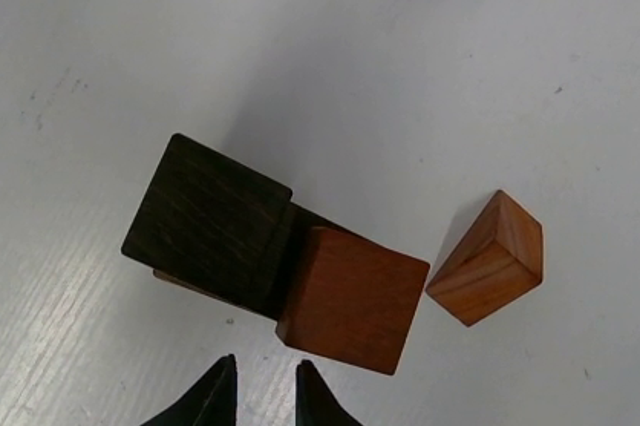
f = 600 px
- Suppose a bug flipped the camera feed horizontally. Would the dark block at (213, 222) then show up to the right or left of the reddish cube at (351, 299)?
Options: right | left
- right
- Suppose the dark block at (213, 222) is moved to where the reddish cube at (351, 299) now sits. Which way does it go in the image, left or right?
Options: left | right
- right
